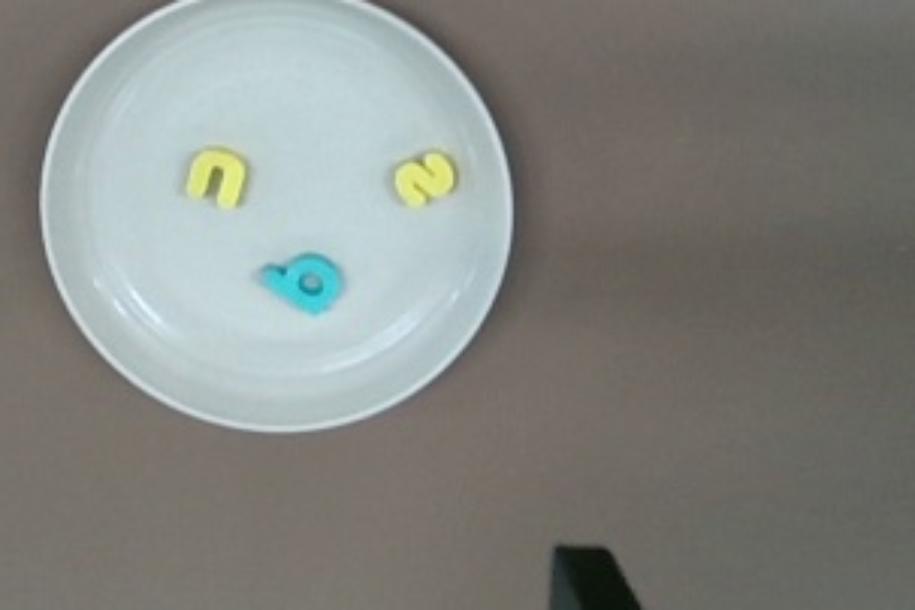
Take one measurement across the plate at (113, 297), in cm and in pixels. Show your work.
Real span ≈ 20.2 cm
Opposite edges: (40, 208), (514, 208)
Apparent span = 514 − 40 = 474 px
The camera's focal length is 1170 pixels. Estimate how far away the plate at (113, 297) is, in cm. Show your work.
Depth = focal length × real span / apparent span = 1170 × 20.2 / 474 = 49.9 cm
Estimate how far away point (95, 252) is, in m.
0.52
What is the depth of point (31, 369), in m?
0.55
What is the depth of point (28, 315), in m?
0.54
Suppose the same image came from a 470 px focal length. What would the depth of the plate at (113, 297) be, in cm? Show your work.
Depth = focal length × real span / apparent span = 470 × 20.2 / 474 = 20.0 cm
